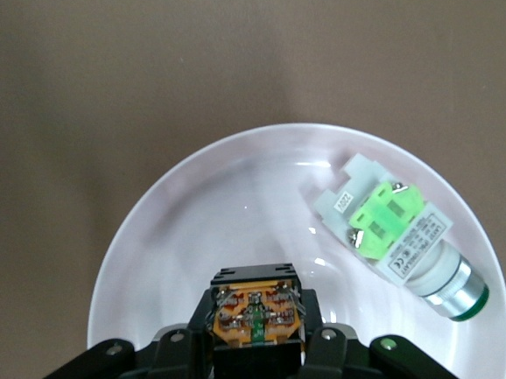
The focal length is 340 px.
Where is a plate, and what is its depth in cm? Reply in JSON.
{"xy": [230, 207], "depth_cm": 16.2}
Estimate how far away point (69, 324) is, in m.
0.160
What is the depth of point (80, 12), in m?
0.168
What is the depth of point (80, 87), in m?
0.166
